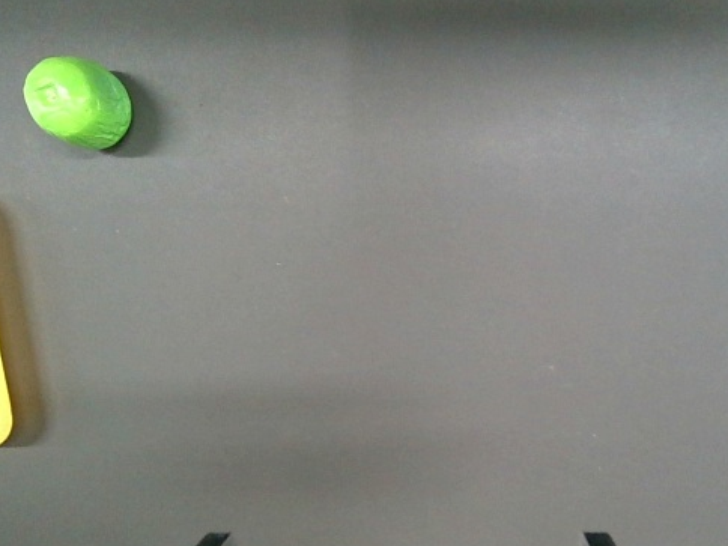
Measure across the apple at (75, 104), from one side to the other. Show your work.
True size ≈ 7.5 cm
Edge pixels: (60, 139), (95, 62)
Size in the image = √((95 - 60)² + (139 - 62)²) = 85 px
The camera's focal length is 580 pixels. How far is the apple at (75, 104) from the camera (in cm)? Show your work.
Distance from the camera = focal length · true size / size in the image = 580 · 7.5 / 85 = 51.2 cm
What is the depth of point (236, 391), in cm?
60.9
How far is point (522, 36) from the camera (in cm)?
52.8
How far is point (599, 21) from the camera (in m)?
0.524
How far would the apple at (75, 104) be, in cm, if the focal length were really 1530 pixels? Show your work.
Distance from the camera = focal length · true size / size in the image = 1530 · 7.5 / 85 = 135.0 cm
